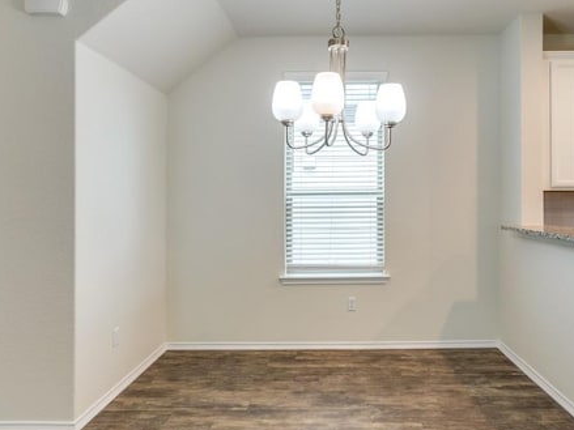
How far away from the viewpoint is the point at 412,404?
250 cm

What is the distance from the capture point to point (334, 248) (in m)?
3.53

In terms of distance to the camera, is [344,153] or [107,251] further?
[344,153]

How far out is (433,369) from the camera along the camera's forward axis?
9.81 ft

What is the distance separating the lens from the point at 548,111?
2866mm

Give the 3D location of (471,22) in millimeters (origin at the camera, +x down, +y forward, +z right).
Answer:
(-1568, 3001, 1507)

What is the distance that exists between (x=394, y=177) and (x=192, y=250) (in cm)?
189

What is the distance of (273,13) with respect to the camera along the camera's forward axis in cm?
298

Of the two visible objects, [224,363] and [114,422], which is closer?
[114,422]

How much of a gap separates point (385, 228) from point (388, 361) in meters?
1.09

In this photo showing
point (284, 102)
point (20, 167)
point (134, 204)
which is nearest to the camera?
point (284, 102)

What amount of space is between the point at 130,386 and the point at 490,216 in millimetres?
3140

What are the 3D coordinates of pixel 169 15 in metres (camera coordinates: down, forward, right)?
(-1.34, 2.66, -0.77)

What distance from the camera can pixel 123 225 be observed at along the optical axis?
9.65 feet

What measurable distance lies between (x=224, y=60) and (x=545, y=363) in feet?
11.3

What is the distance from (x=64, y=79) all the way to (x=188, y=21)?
94 cm

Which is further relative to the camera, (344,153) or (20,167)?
(344,153)

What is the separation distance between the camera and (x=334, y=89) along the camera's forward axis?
1.66 m

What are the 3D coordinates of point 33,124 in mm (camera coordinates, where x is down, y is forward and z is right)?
(-527, 2420, -1443)

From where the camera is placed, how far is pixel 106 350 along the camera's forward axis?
275 cm

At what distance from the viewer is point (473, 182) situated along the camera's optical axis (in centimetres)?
331

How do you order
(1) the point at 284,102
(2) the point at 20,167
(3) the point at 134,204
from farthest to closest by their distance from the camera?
1. (3) the point at 134,204
2. (2) the point at 20,167
3. (1) the point at 284,102

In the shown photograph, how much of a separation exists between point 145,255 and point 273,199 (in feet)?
3.67
